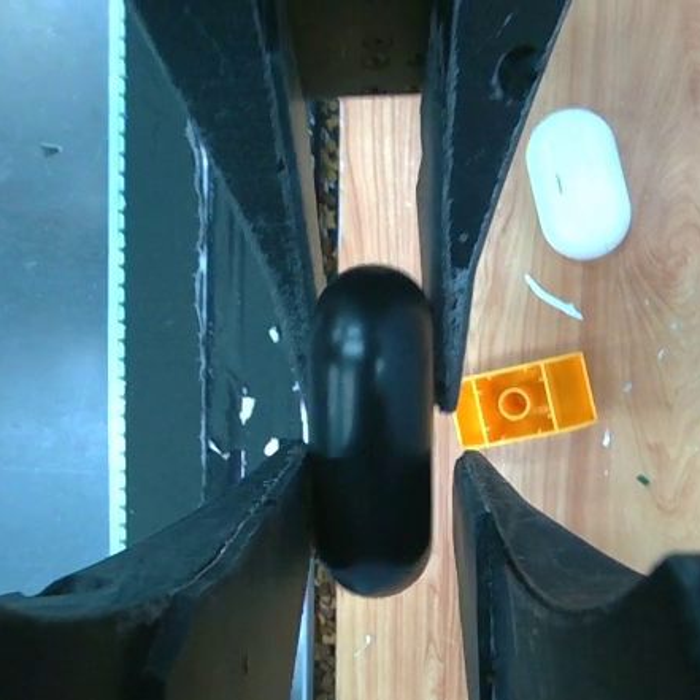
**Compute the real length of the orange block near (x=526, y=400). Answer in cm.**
6.0 centimeters.

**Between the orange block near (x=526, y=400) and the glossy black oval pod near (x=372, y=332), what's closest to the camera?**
The glossy black oval pod.

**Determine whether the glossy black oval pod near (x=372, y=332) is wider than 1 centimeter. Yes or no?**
Yes.

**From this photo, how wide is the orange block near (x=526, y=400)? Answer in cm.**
3.1 centimeters.

